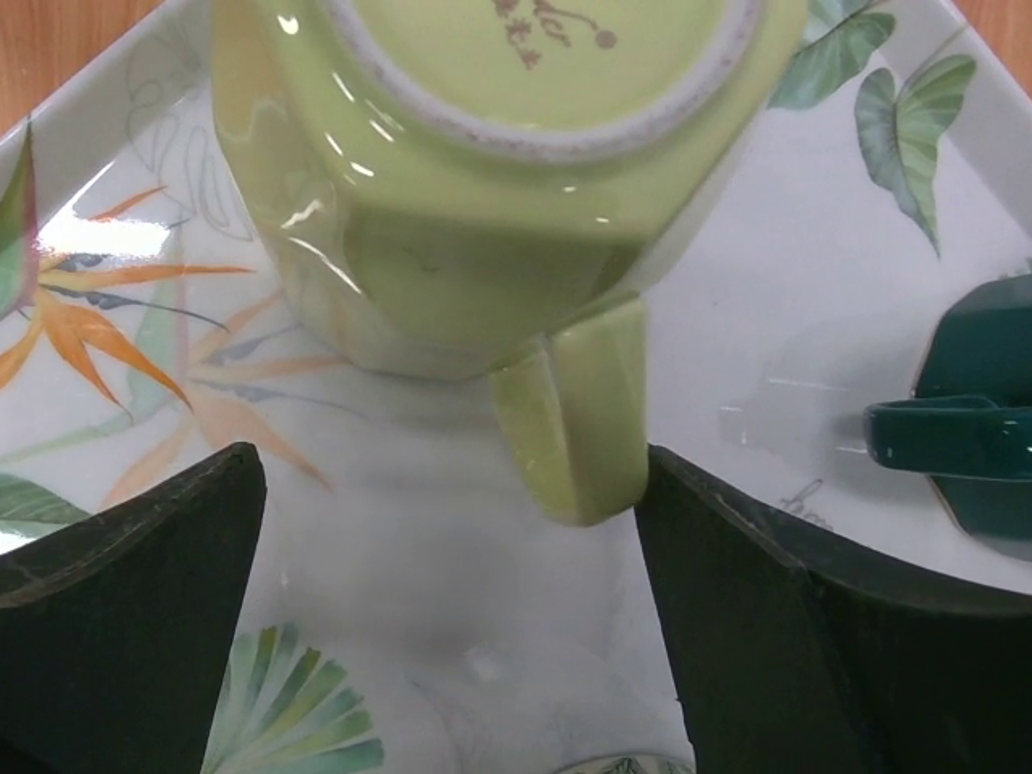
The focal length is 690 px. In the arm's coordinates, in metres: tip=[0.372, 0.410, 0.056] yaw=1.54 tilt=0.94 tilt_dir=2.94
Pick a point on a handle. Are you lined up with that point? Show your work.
Handle: at (571, 382)
Going straight down, the gripper lands at: (405, 457)
Offset right in the picture ≈ 0.014 m
Offset up in the picture ≈ 0.015 m
Picture right, in the arm's axes = (cos(yaw), sin(yaw)) = (cos(1.54), sin(1.54)) = (0.031, 1.000)
Picture up, in the arm's axes = (-sin(yaw), cos(yaw)) = (-1.000, 0.031)
Move = offset right · picture right + offset up · picture up = 0.014 · (0.031, 1.000) + 0.015 · (-1.000, 0.031) = (-0.015, 0.014) m
Goal = tip + move = (0.372, 0.410) + (-0.015, 0.014) = (0.357, 0.424) m
Distance to move = √((-0.015)² + 0.014²) = 0.021 m
Lined up (within 0.02 m)? 0.021 ≥ 0.02, so no
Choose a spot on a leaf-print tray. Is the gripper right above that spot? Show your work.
Leaf-print tray: at (54, 342)
Going straight down, the gripper lands at: (405, 457)
Offset right in the picture ≈ -0.085 m
Offset up in the picture ≈ 0.028 m
Picture right, in the arm's axes = (cos(yaw), sin(yaw)) = (cos(1.54), sin(1.54)) = (0.031, 1.000)
Picture up, in the arm's axes = (-sin(yaw), cos(yaw)) = (-1.000, 0.031)
Move = offset right · picture right + offset up · picture up = -0.085 · (0.031, 1.000) + 0.028 · (-1.000, 0.031) = (-0.031, -0.084) m
Goal = tip + move = (0.372, 0.410) + (-0.031, -0.084) = (0.341, 0.326) m
Distance to move = √((-0.031)² + (-0.084)²) = 0.090 m
Lined up (within 0.02 m)? 0.090 ≥ 0.02, so no
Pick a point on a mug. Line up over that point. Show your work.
Mug: at (1016, 426)
Going straight down, the gripper lands at: (405, 457)
Offset right in the picture ≈ 0.117 m
Offset up in the picture ≈ 0.008 m
Picture right, in the arm's axes = (cos(yaw), sin(yaw)) = (cos(1.54), sin(1.54)) = (0.031, 1.000)
Picture up, in the arm's axes = (-sin(yaw), cos(yaw)) = (-1.000, 0.031)
Move = offset right · picture right + offset up · picture up = 0.117 · (0.031, 1.000) + 0.008 · (-1.000, 0.031) = (-0.004, 0.117) m
Goal = tip + move = (0.372, 0.410) + (-0.004, 0.117) = (0.368, 0.527) m
Distance to move = √((-0.004)² + 0.117²) = 0.117 m
Lined up before the move (within 0.02 m)? 0.117 ≥ 0.02, so no
